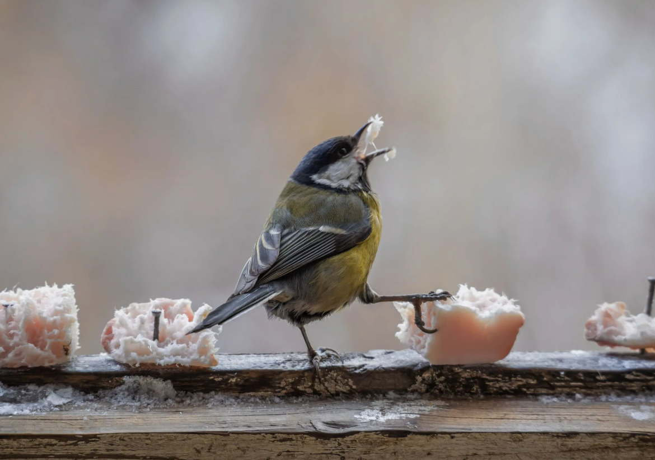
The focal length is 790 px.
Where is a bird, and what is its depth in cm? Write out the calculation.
Pixel: (318, 244)
Edges: (282, 319), (370, 122)
Size in pixels = sqrt((370 - 282)^2 + (319 - 122)^2) = 216 px
Physical size: about 10.3 cm
Depth = focal length * physical size / size in pixels = 790 * 10.3 / 216 = 37.7 cm
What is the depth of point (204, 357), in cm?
35.4
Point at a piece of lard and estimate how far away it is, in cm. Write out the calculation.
Pixel: (463, 328)
Edges: (396, 333), (524, 321)
Size in pixels = sqrt((524 - 396)^2 + (333 - 321)^2) = 129 px
Physical size: about 5.9 cm
Depth = focal length * physical size / size in pixels = 790 * 5.9 / 129 = 36.1 cm
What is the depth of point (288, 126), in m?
0.46
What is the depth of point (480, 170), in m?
0.48
